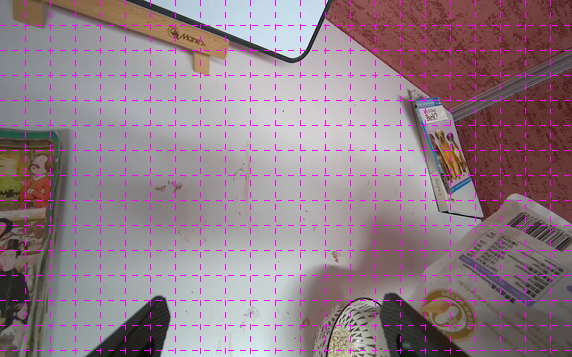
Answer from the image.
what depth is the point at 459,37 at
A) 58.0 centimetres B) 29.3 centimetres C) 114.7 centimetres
A) 58.0 centimetres
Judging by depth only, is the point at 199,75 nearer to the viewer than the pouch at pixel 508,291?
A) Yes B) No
B) No
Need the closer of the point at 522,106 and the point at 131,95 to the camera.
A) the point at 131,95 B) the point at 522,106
A) the point at 131,95
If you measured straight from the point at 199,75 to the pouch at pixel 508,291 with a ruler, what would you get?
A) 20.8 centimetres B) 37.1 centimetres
B) 37.1 centimetres
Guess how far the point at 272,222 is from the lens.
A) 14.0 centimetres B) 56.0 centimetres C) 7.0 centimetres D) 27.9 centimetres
D) 27.9 centimetres
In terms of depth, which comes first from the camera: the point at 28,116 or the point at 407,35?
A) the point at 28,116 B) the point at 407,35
A) the point at 28,116
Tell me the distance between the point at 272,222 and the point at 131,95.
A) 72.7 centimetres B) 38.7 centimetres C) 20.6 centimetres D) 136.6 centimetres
C) 20.6 centimetres
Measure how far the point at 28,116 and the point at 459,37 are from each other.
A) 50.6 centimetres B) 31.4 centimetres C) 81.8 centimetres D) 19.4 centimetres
C) 81.8 centimetres
